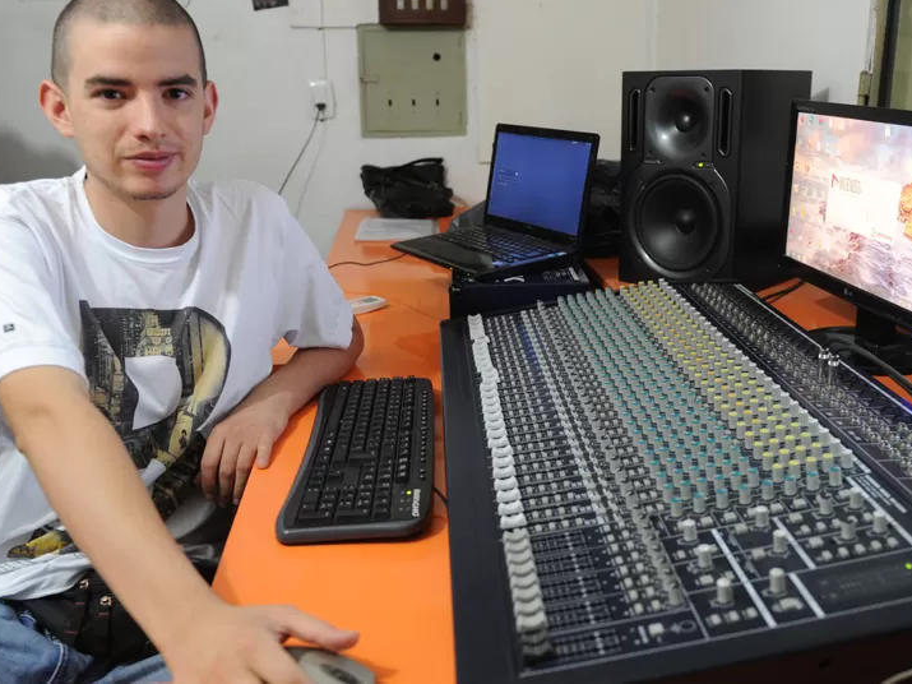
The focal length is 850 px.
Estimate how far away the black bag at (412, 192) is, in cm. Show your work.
Endpoints: (363, 190), (452, 190)
Actual span ≈ 26.9 cm
Apparent span = 452 − 363 = 89 px
Depth = focal length × actual span ÷ apparent span = 850 × 26.9 ÷ 89 = 256.9 cm
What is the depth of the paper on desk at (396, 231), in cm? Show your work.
Endpoints: (356, 228), (438, 231)
Actual span ≈ 22.7 cm
Apparent span = √((438 − 356)² + (231 − 228)²) = 82 px
Depth = focal length × actual span ÷ apparent span = 850 × 22.7 ÷ 82 = 235.3 cm
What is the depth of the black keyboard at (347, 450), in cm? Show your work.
Endpoints: (355, 380), (355, 542)
Actual span ≈ 18.1 cm
Apparent span = 542 − 380 = 162 px
Depth = focal length × actual span ÷ apparent span = 850 × 18.1 ÷ 162 = 95.0 cm
